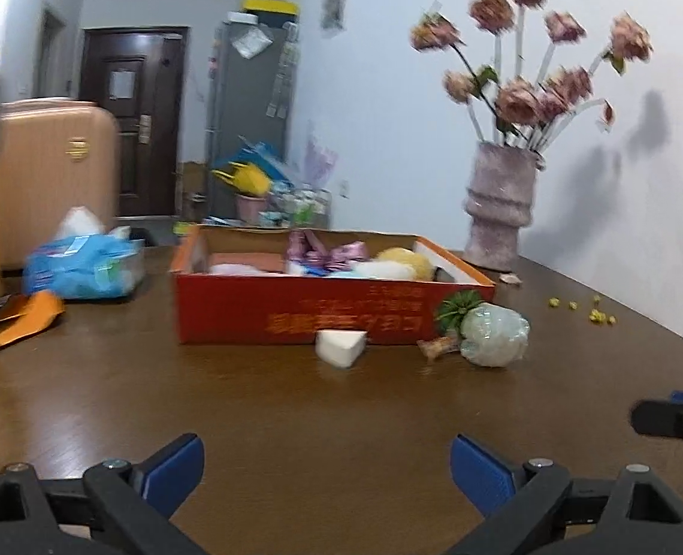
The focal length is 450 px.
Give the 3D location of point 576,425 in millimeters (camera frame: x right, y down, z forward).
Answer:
(205, 123, 335)

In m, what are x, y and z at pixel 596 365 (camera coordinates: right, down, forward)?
(0.301, 0.096, 0.459)

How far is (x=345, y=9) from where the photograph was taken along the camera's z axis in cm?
206.2

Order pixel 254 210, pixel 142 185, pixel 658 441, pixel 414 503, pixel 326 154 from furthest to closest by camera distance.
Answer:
pixel 142 185, pixel 254 210, pixel 326 154, pixel 658 441, pixel 414 503

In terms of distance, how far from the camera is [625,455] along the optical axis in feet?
0.970

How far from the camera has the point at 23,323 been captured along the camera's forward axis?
1.251 feet

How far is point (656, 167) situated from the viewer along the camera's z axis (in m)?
0.659

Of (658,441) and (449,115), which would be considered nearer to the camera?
(658,441)

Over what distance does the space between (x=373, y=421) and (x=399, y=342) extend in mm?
139

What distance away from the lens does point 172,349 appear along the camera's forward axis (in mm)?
388

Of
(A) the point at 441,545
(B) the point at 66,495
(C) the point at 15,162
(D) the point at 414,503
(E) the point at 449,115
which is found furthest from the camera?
(E) the point at 449,115

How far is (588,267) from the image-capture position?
0.834 m

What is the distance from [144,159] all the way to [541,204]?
4.312 m

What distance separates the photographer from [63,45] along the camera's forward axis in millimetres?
3164

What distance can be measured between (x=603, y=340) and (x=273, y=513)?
0.513 metres

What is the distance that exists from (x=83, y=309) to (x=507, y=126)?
70.7 cm

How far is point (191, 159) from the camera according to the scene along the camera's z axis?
4.449 m

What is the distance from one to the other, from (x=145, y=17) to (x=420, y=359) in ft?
15.908

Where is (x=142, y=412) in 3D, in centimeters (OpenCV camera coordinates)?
(-14.5, 9.5, 29.1)

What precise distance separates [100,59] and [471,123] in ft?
13.926

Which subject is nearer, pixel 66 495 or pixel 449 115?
pixel 66 495

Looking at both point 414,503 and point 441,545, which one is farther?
point 414,503

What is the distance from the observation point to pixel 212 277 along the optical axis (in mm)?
381
